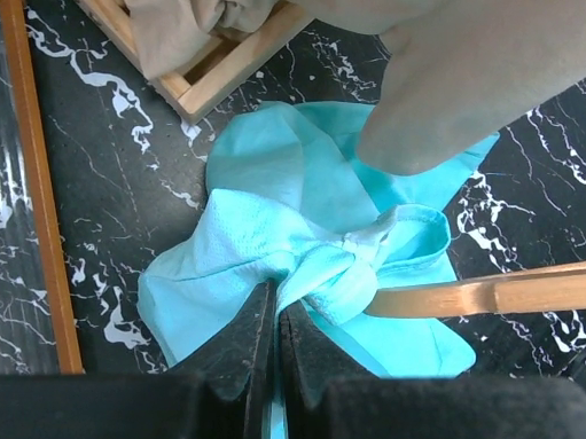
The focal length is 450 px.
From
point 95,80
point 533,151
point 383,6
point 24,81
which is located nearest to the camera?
point 383,6

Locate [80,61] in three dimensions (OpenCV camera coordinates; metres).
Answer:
(-0.179, -0.133, 0.377)

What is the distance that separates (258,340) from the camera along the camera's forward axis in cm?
9.5

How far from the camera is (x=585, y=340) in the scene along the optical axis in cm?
49.5

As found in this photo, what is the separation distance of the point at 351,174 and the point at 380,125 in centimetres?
10.3

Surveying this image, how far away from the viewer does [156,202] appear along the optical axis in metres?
0.392

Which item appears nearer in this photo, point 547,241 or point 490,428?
point 490,428

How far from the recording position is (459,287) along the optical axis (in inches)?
6.18

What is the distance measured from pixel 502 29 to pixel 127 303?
1.116 ft

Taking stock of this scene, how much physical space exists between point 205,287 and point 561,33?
0.522ft

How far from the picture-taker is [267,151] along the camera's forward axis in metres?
0.394

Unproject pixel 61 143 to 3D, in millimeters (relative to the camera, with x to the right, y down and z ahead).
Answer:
(-195, -64, 375)

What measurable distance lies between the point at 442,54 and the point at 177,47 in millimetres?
174

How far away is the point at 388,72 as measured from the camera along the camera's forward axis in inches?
12.20

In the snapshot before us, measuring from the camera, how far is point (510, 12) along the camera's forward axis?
19.3 cm

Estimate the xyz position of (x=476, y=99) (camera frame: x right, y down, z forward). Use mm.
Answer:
(87, -57, 218)

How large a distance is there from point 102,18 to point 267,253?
286mm

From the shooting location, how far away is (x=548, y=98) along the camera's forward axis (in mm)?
204

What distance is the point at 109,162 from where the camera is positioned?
15.09 inches

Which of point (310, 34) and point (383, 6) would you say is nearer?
point (383, 6)

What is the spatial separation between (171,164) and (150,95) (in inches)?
2.41

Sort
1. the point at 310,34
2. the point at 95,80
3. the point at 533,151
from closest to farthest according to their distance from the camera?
the point at 95,80 < the point at 310,34 < the point at 533,151

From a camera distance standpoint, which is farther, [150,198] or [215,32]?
[150,198]
